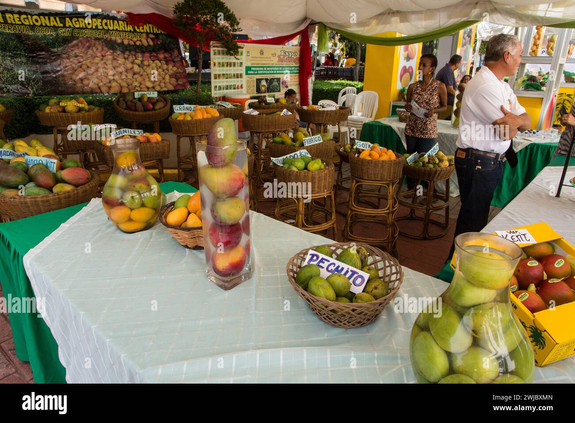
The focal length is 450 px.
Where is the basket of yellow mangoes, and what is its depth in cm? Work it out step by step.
Position in the image: (184, 220)
Endpoints: (178, 197), (193, 249)
Span in the image = √((193 - 178)² + (249 - 197)²) = 54 px
True span ≈ 18.7 cm
Distance = focal length · true span / span in the image = 450 · 18.7 / 54 = 155.8 cm
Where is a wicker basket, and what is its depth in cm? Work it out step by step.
Position in the image: (349, 309)
Endpoints: (297, 294), (400, 283)
Span in the image = √((400 - 297)² + (294 - 283)²) = 104 px
True span ≈ 27.1 cm
Distance = focal length · true span / span in the image = 450 · 27.1 / 104 = 117.3 cm
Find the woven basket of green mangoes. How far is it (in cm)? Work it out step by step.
Position in the image: (339, 287)
Endpoints: (290, 282), (400, 285)
Span in the image = √((400 - 290)² + (285 - 282)²) = 110 px
True span ≈ 29.2 cm
Distance = focal length · true span / span in the image = 450 · 29.2 / 110 = 119.5 cm
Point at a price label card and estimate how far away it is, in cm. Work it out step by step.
Position in the image: (337, 268)
Endpoints: (306, 255), (365, 283)
Span in the image = √((365 - 306)² + (283 - 255)²) = 65 px
True span ≈ 18.4 cm
Distance = focal length · true span / span in the image = 450 · 18.4 / 65 = 127.4 cm
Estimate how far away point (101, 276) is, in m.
1.410
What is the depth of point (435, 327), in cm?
89.9
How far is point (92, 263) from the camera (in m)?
1.481
